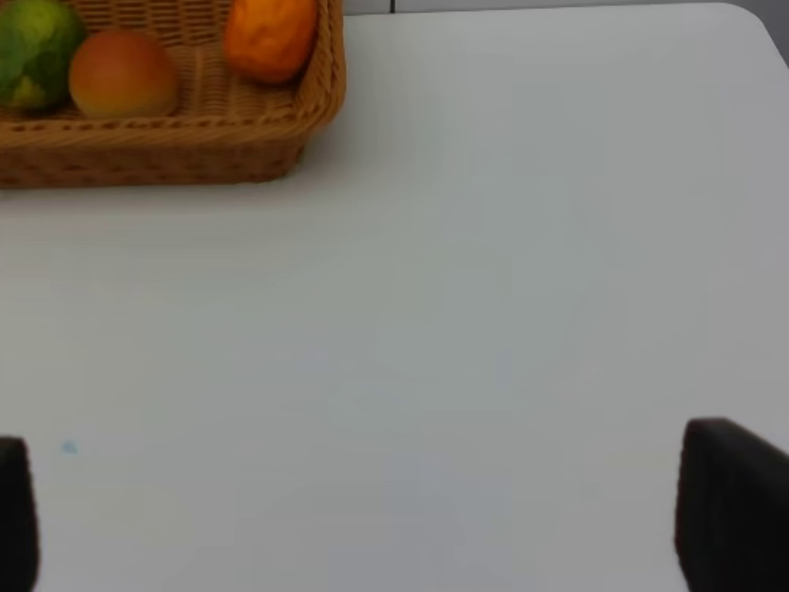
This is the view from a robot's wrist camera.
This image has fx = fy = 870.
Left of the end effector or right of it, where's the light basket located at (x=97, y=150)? left
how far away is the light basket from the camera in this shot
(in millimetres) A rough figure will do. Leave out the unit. 504
